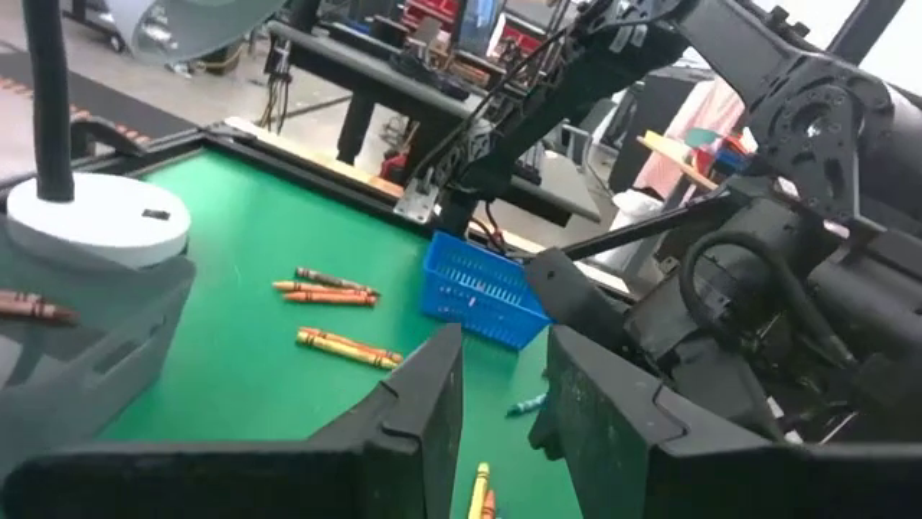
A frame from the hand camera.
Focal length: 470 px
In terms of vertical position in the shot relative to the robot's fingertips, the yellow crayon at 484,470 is further down.
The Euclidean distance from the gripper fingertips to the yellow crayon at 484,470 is 27.2 centimetres.
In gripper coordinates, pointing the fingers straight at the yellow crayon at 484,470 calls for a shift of 0.4 centimetres to the right and 20.7 centimetres down.
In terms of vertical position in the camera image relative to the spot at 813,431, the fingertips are further up.
